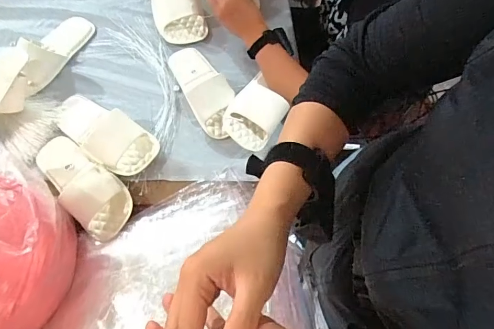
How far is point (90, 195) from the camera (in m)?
0.65
